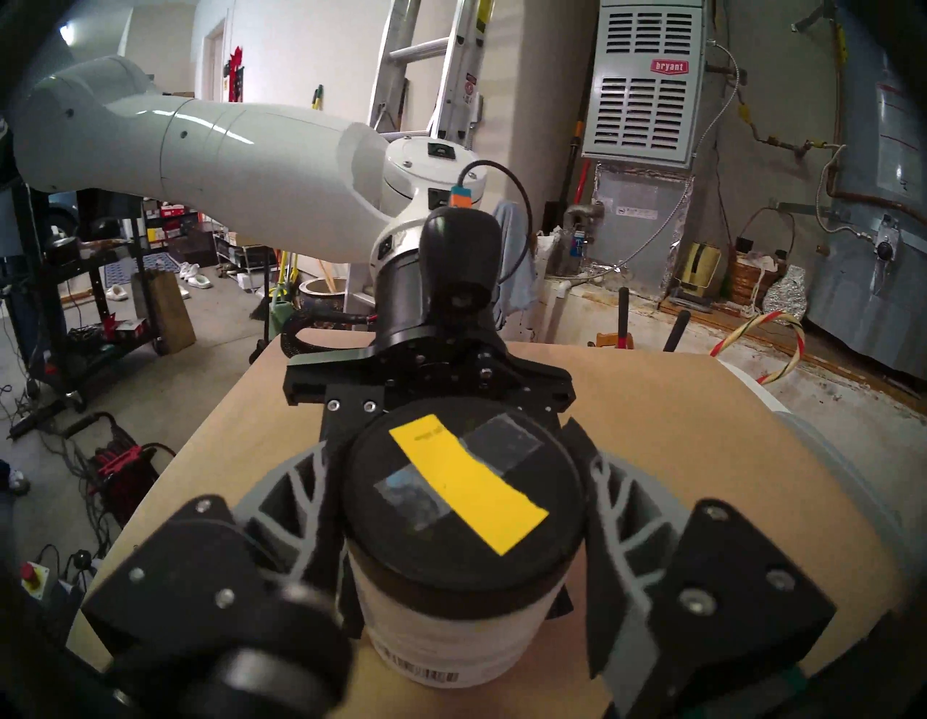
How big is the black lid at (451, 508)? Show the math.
Physical size ~ 6.0 cm
Edge pixels: (343, 508), (584, 508)
Size in the image = 584 - 343 = 241 px
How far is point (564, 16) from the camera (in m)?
1.202
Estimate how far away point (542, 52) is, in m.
1.206
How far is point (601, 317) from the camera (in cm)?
121.7
